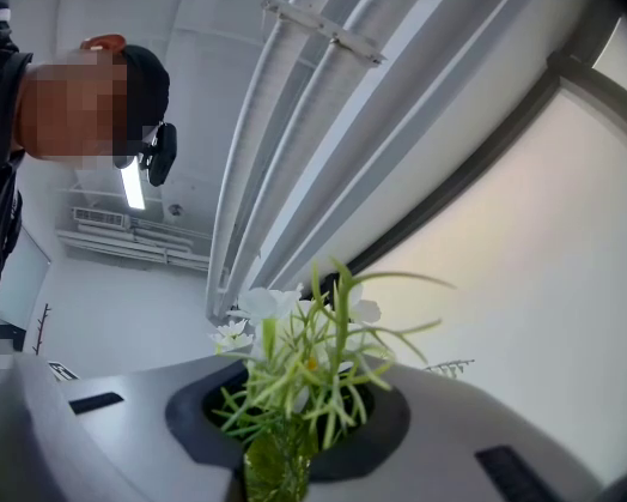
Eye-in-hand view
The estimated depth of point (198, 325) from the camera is 190.9 centimetres.
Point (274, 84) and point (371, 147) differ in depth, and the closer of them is point (274, 84).
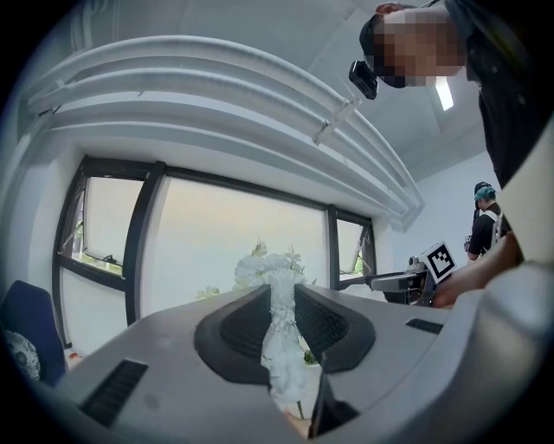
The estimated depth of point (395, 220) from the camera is 125.0 centimetres.
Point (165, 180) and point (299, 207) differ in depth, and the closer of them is point (165, 180).
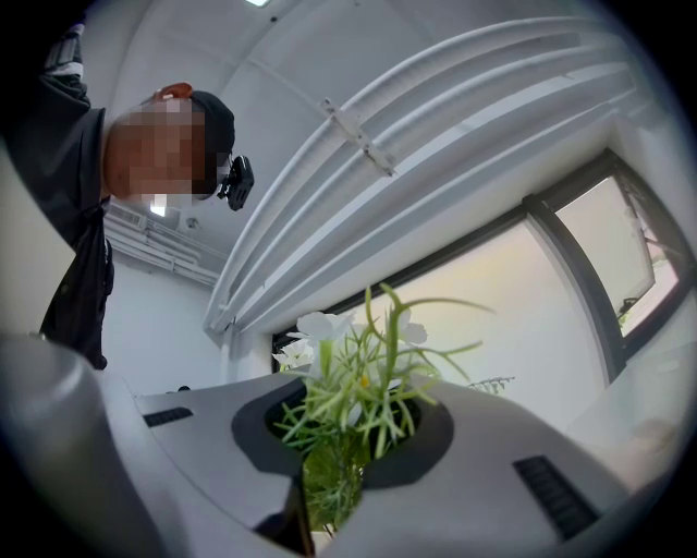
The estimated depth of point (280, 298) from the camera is 142.5 centimetres.
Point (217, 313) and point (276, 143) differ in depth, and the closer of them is point (276, 143).
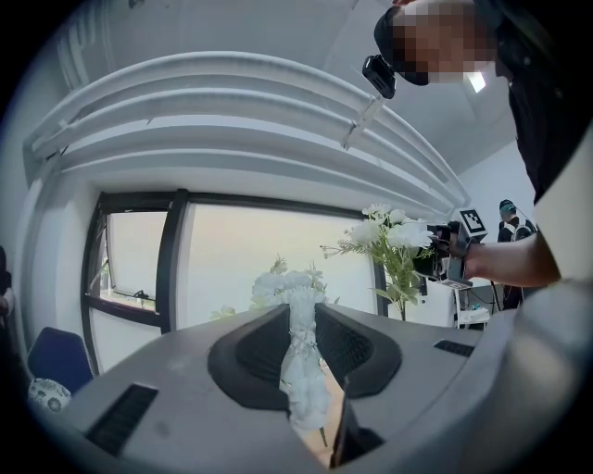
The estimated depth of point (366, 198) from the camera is 101.7 centimetres.
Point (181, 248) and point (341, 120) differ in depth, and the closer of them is point (341, 120).
